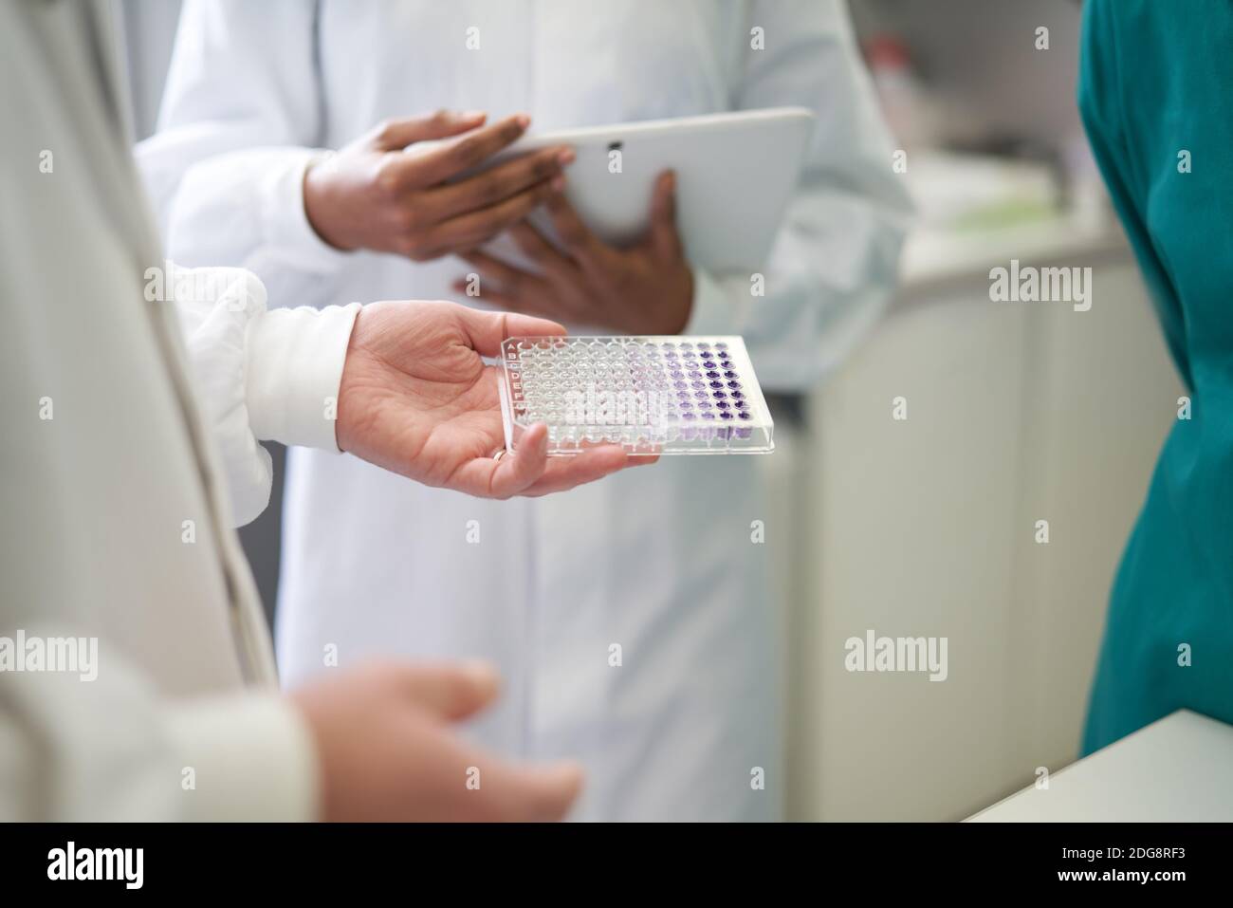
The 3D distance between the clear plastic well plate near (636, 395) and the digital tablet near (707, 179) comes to 24.0cm.
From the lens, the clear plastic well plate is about 81.5cm away.
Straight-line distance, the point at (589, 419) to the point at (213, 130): 42.7cm.
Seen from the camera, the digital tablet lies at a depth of 100.5cm.
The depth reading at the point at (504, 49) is 108.4cm.
